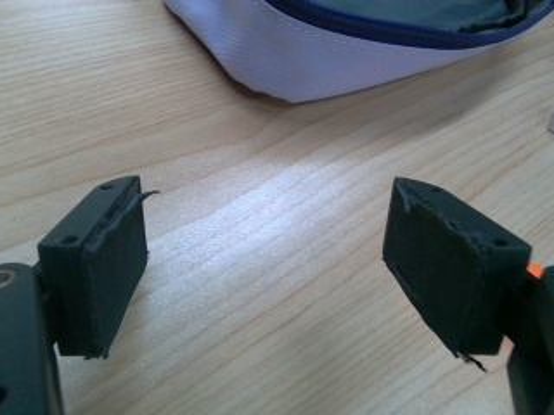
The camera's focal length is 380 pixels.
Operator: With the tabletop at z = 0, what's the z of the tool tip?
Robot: The drop is 0.8 inches.
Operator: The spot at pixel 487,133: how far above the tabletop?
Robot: It's 0.0 inches up.
